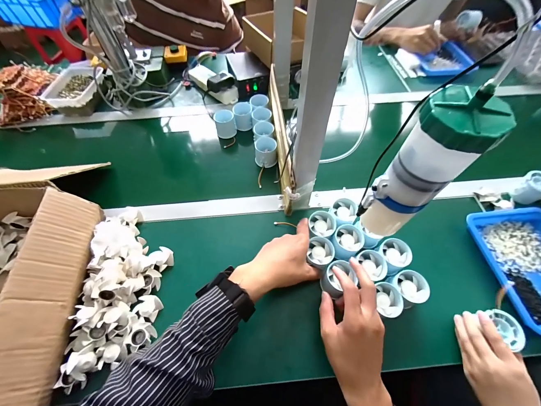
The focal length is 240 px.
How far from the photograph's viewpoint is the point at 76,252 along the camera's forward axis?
409 millimetres

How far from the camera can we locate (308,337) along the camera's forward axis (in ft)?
1.36

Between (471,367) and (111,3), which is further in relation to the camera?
(111,3)

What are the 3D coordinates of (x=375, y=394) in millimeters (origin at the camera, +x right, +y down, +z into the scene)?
(134, 245, 304)

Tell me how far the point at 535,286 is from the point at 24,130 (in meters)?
1.28

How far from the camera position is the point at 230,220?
526mm

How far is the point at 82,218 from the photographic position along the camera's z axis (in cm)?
43.3

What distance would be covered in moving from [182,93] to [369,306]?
2.587 ft

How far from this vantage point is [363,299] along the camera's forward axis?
1.127 ft

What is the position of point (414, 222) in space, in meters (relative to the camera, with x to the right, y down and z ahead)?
(0.313, 0.043, 0.516)

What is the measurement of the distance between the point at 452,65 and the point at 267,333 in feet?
3.51

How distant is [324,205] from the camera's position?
52.3 centimetres

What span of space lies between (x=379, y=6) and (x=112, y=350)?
1441 millimetres

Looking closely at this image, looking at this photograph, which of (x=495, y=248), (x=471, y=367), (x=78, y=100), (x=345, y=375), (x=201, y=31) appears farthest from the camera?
(x=201, y=31)

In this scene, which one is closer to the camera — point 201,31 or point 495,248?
point 495,248

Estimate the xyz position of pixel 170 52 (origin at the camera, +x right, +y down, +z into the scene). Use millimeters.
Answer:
(-342, -512, 811)

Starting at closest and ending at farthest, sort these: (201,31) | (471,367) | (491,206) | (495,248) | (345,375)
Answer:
(345,375), (471,367), (495,248), (491,206), (201,31)

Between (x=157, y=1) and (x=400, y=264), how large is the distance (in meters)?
1.17

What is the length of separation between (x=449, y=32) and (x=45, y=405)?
1.46m

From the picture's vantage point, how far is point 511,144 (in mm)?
852

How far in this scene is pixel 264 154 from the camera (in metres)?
0.56

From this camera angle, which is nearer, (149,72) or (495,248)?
(495,248)

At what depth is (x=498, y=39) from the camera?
90.0cm
